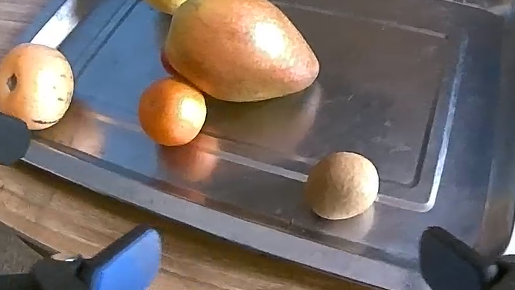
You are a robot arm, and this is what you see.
est. distance the brown fruit @ (340, 185) to the mango @ (239, 45) - 73 millimetres.
the brown fruit est. width - 30 millimetres.
camera range to the mango - 203 millimetres.
